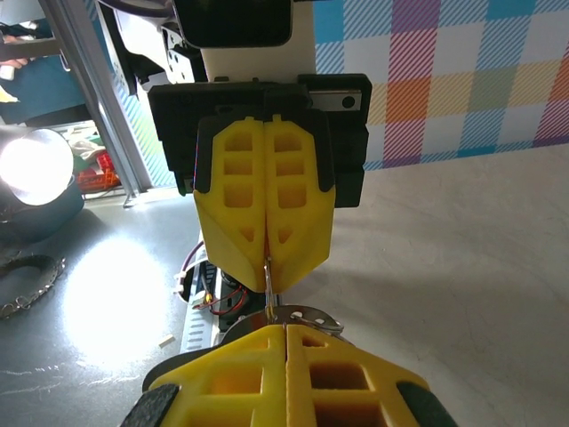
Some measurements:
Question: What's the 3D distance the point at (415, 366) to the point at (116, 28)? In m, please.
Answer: Around 0.523 metres, point to point.

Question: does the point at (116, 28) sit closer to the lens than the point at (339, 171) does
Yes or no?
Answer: no

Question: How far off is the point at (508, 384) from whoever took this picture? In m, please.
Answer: 0.365 metres, roughly.

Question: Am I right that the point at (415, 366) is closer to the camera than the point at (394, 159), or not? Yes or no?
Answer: yes

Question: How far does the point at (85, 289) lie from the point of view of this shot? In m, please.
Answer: The point at (85, 289) sits about 0.549 metres away.

